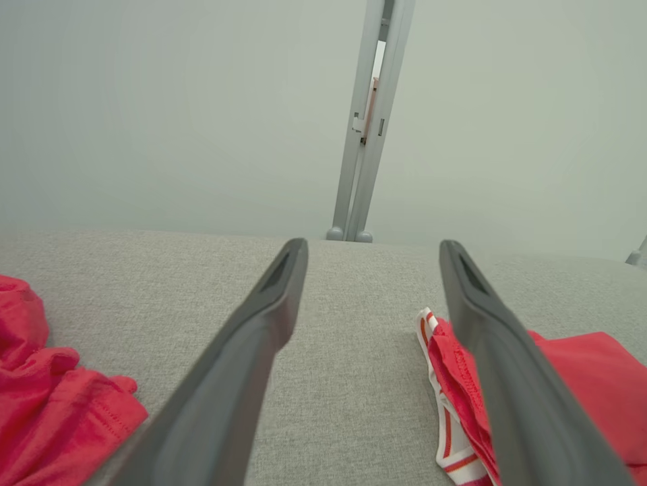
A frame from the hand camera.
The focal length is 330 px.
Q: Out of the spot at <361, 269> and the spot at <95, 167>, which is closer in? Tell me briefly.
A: the spot at <361, 269>
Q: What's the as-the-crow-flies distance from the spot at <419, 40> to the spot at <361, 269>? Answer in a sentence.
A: I get 490 mm.
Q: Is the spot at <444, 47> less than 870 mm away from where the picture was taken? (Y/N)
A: Y
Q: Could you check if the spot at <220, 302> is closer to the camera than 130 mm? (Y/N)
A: N
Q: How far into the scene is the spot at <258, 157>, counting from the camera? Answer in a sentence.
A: It's about 694 mm away.
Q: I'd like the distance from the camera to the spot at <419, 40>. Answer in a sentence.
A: The depth is 601 mm.
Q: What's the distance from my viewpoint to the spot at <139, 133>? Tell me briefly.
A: 647 mm, roughly.
